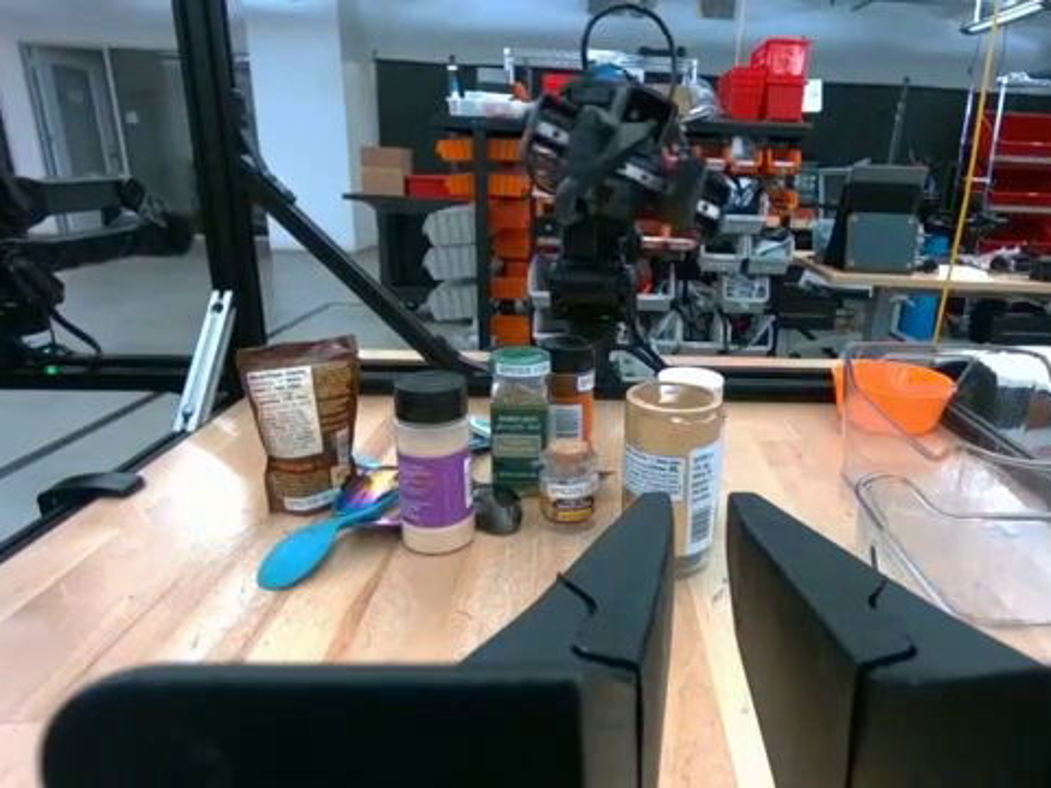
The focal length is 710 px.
Question: What is the depth value of the black lid near 430,392 (mm)? Number only.
Answer: 418

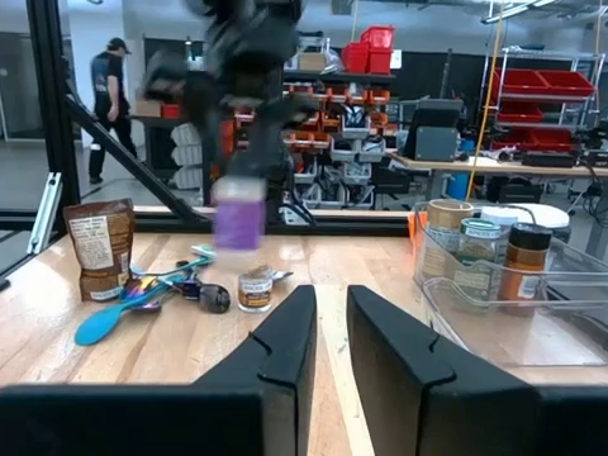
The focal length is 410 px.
Question: What is the depth value of the brown pouch (mm)? Number only.
Answer: 468

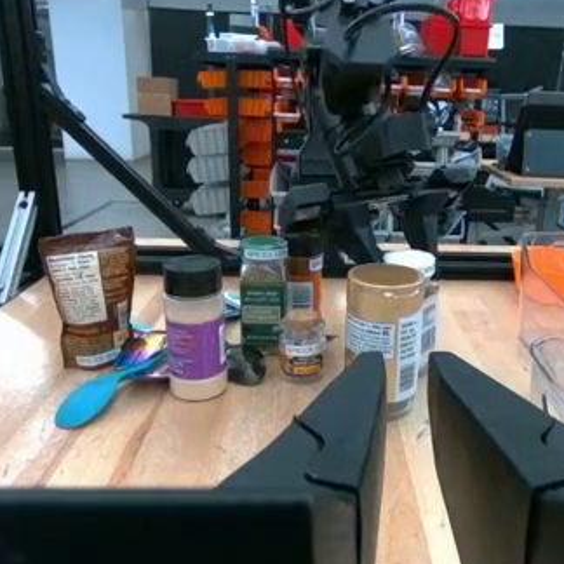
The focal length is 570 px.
Question: What is the depth value of the seemingly half-hidden snack bag (mm)? Number only.
Answer: 466

